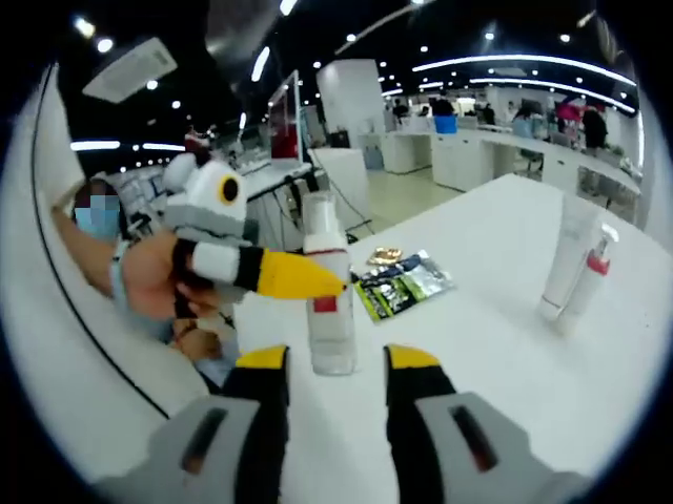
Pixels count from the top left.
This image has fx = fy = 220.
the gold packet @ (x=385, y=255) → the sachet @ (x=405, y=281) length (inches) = 3.6
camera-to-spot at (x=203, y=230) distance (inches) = 6.4
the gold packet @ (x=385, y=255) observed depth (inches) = 17.4
